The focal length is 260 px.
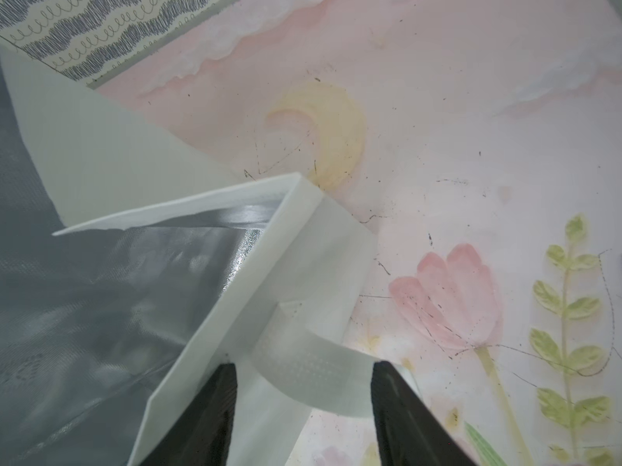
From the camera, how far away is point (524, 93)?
295mm

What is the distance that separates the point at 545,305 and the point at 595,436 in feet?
0.36

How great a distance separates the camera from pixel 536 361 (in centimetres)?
26.7

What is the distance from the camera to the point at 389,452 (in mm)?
84

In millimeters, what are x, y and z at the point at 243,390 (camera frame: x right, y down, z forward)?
(-30, 65, 115)

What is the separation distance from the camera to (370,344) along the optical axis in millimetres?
305

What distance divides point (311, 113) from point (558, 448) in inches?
16.60

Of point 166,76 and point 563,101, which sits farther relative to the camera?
point 166,76

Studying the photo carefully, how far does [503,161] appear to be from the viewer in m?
0.29

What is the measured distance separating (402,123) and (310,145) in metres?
0.12

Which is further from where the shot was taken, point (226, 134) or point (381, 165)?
point (226, 134)

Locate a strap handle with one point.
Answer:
(307, 375)

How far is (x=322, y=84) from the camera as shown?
356 millimetres

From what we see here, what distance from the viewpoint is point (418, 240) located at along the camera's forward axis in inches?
11.98

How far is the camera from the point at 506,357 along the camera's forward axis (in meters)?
0.27

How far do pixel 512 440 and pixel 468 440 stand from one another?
0.126 ft

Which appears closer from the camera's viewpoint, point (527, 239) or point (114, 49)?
point (527, 239)

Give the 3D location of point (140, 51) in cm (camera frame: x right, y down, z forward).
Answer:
(-31.9, -31.7, 46.7)
